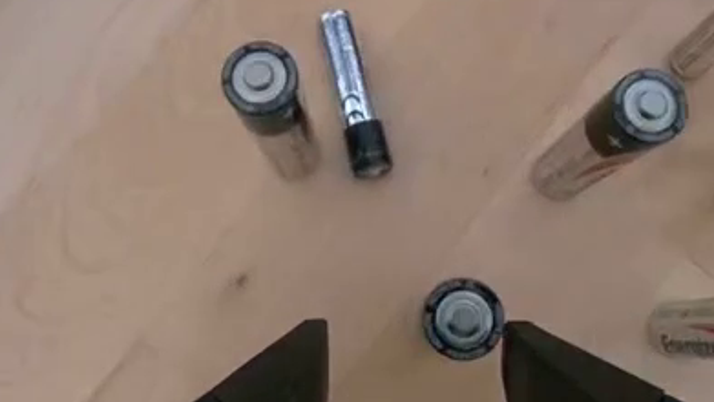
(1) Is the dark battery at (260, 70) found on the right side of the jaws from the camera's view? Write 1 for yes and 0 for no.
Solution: 0
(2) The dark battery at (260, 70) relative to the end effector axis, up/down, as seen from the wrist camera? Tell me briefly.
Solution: The dark battery at (260, 70) is 5 centimeters up.
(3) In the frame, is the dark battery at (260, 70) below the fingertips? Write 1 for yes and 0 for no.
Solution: 0.
